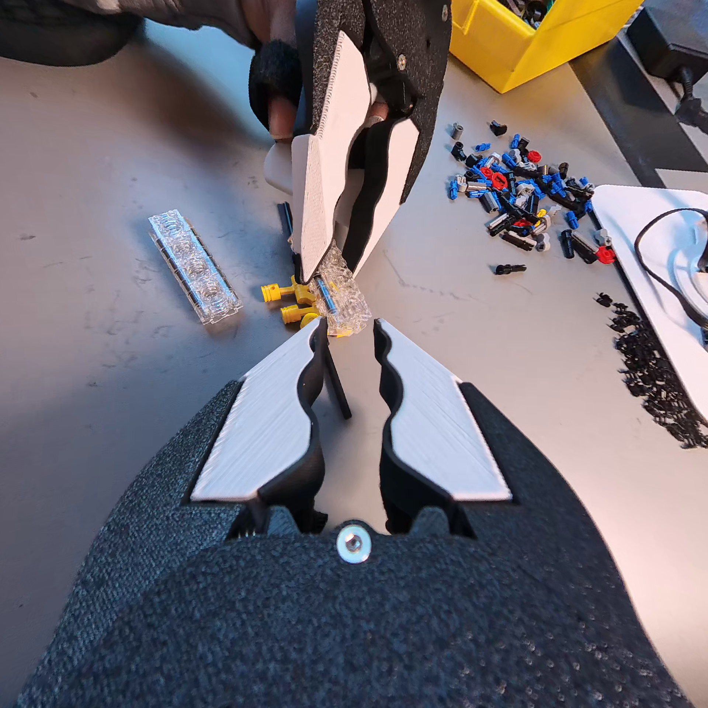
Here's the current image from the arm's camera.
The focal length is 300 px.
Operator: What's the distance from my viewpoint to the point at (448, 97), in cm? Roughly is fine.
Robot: Depth: 29 centimetres.
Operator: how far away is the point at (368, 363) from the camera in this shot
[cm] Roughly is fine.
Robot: 18 centimetres from the camera.
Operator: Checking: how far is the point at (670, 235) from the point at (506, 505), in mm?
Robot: Just about 350 millimetres.
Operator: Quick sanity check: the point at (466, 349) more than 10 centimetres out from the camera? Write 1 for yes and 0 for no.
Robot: 1
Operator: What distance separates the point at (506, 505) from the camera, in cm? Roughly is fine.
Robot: Estimated at 6 centimetres.
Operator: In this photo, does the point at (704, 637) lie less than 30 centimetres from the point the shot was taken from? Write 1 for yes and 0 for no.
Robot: 1
